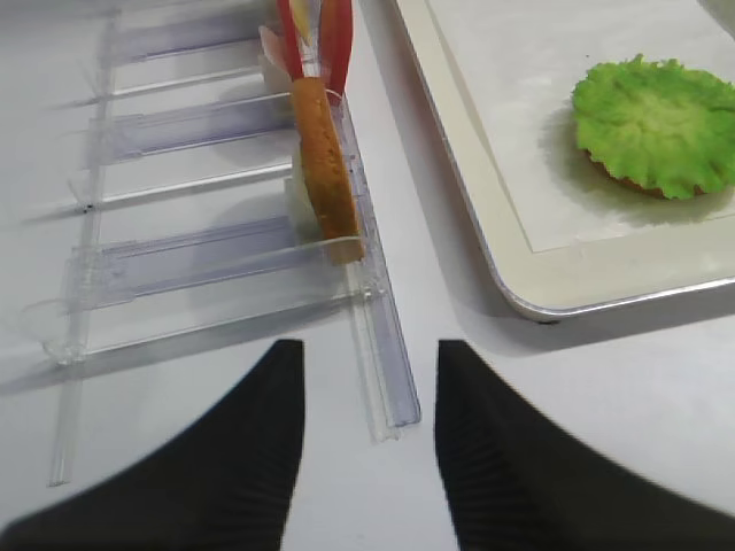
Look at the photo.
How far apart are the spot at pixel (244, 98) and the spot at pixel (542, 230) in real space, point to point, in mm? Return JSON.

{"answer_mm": 236}

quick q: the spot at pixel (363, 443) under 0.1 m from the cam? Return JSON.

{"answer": false}

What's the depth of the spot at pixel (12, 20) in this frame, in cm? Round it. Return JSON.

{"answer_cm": 50}

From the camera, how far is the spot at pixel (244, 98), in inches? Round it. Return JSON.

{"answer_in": 16}

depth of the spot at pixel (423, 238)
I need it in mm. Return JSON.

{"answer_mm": 338}

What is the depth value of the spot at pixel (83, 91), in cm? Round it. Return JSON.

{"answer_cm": 44}

